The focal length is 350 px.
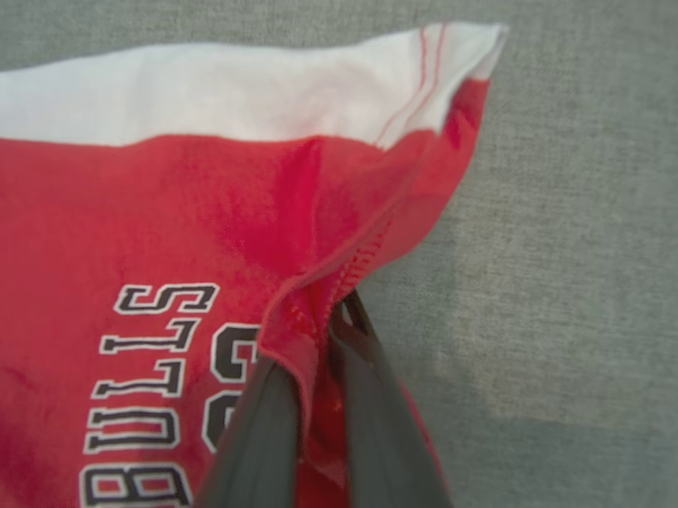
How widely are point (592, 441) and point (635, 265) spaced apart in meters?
0.05

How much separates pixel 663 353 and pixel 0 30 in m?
0.23

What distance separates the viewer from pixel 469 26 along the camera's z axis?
3.98 inches

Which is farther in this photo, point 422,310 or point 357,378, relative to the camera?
point 422,310

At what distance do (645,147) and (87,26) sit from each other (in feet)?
0.56

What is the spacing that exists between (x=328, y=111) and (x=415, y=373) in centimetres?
7.9

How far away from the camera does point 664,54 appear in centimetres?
10.1

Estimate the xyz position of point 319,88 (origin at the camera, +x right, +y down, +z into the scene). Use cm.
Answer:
(-0.6, -4.8, 10.0)

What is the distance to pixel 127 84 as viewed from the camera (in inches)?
3.97

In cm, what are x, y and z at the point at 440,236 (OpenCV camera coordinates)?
(2.8, -0.5, 10.1)

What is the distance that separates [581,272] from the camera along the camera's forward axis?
102 mm

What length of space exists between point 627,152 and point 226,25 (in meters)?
0.12

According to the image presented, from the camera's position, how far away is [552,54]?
101mm

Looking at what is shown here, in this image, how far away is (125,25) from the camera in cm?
10.2

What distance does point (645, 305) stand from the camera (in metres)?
0.10

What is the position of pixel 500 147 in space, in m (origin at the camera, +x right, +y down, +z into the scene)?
(0.045, -0.030, 0.101)

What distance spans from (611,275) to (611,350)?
21 mm

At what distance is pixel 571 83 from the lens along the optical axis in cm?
10.1

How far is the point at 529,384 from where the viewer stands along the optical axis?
0.10m

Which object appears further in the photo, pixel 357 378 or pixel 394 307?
pixel 394 307

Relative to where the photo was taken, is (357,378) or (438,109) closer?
(357,378)
